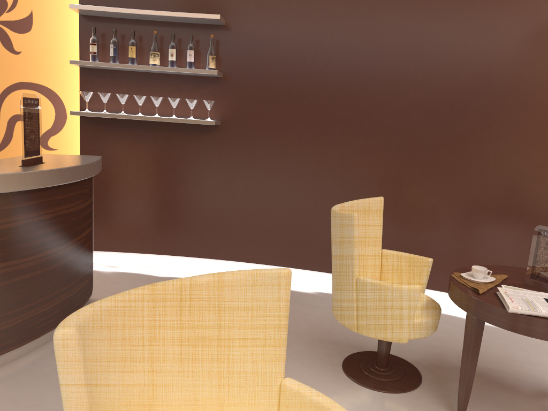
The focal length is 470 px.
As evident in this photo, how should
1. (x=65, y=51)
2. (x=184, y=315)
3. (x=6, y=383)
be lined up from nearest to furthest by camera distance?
1. (x=184, y=315)
2. (x=6, y=383)
3. (x=65, y=51)

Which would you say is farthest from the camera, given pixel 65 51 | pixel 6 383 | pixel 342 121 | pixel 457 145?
pixel 65 51

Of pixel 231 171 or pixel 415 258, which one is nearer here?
pixel 415 258

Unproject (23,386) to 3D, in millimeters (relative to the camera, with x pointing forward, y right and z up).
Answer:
(2494, -1315, -949)

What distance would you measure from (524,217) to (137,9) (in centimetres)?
356

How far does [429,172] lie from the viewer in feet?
13.1

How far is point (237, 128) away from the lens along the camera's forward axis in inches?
170

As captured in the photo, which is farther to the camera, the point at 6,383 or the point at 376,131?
the point at 376,131

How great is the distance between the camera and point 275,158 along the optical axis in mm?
4307

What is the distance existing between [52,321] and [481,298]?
97.3 inches

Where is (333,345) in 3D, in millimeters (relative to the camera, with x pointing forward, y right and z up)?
(3190, 401, -941)

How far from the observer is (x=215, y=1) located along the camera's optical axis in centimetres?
414

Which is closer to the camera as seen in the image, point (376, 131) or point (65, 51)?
point (376, 131)

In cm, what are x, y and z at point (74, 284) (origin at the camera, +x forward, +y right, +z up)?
(314, -132, -53)

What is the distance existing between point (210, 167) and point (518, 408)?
3.02 meters

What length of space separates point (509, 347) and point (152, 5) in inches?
156

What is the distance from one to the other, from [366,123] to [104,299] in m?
3.26

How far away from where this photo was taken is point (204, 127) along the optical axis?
4.34m

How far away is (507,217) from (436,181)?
0.62 m

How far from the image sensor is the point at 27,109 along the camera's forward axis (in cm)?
272

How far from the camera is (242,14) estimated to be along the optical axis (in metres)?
4.13

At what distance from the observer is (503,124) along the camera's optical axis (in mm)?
3730

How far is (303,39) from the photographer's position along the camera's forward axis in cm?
409
